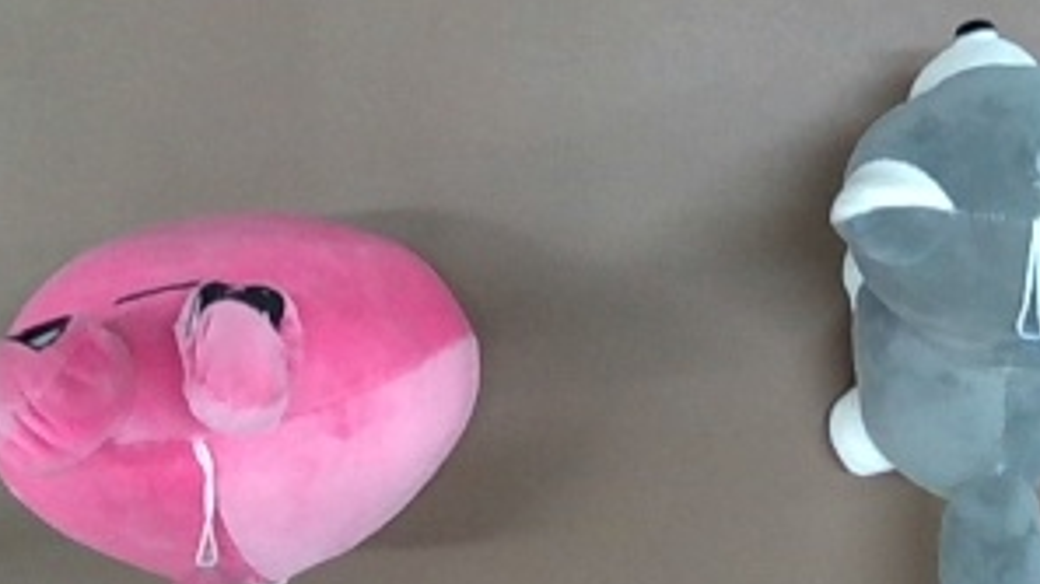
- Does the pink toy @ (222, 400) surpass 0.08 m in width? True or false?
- True.
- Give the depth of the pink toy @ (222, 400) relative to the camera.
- 0.426 m.
